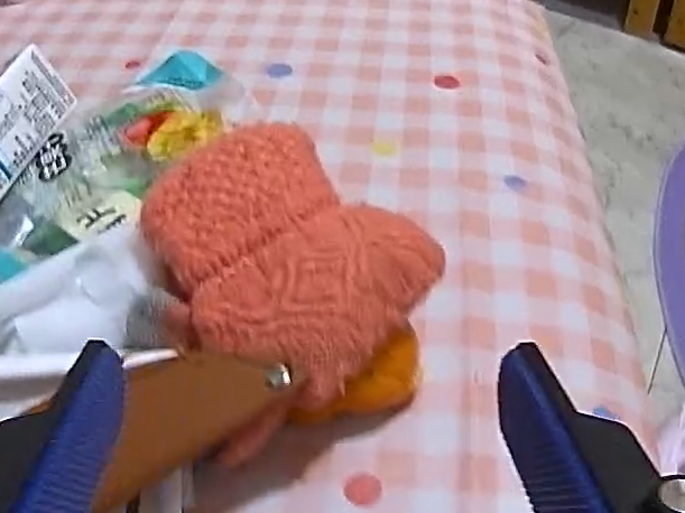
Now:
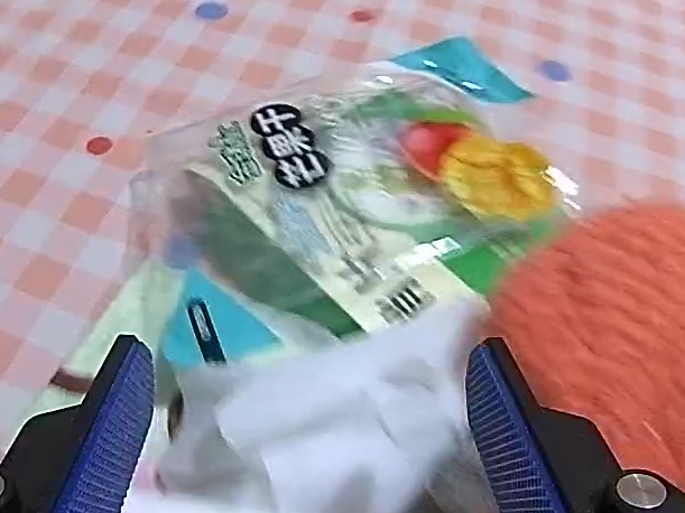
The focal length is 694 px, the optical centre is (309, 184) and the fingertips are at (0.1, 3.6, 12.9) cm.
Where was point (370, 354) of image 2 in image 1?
[72, 253]
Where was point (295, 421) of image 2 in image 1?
[31, 301]
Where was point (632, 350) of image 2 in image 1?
[229, 212]
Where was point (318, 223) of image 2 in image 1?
[63, 194]
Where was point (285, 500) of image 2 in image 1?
[31, 346]
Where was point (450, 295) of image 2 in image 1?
[133, 212]
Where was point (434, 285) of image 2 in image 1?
[128, 210]
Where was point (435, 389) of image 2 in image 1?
[116, 265]
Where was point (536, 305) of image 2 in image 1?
[165, 198]
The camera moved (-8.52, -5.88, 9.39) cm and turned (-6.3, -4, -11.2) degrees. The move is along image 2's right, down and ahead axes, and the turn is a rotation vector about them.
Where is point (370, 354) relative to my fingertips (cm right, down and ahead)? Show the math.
In image 1: (72, 253)
Lens distortion: small
Without the rotation = (72, 253) rotated by (6.3, 4, 11.2) degrees = (124, 135)
Shift in x = 124 − 370 = -246 px
Pixels from centre = 124 − 309 = -185 px
Depth = (focal length × move right − pixels from centre × move ahead) / shift = (694 × (-8.52) − (-185) × 9.39) / (-246) = (-5912.88 − (-1737.15)) / (-246) = -4175.73 / (-246) = 17.0 cm
Right of the camera = (x − centre x) × depth / focal length = (370 − 309) × 17.0 / 694 = 1.5 cm
Down from the camera = (y − centre y) × depth / focal length = (354 − 184) × 17.0 / 694 = 4.2 cm
From the fingertips = (right, down, depth) − fingertips = (1.5, 4.2, 17.0) − (0.1, 3.6, 12.9) = (1.4, 0.6, 4.1) cm
Is that point where the fingertips would close? no
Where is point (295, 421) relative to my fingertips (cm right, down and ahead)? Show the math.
In image 1: (31, 301)
Lens distortion: large, but it mostly cancels out here
Without the rotation = (31, 301) rotated by (6.3, 4, 11.2) degrees = (78, 173)
Shift in y = 173 − 421 = -248 px
Pixels from centre = 173 − 184 = -11 px
Depth = (focal length × move down − pixels from centre × move ahead) / shift = (694 × (-5.88) − (-11) × 9.39) / (-248) = (-4080.72 − (-103.29)) / (-248) = -3977.43 / (-248) = 16.0 cm
Right of the camera ≈ -0.3 cm
Down from the camera ≈ 5.7 cm
From the fingertips = (right, down, depth) − fingertips = (-0.3, 5.7, 16.0) − (0.1, 3.6, 12.9) = (-0.4, 2.1, 3.1) cm
Is that point where the fingertips would close? no
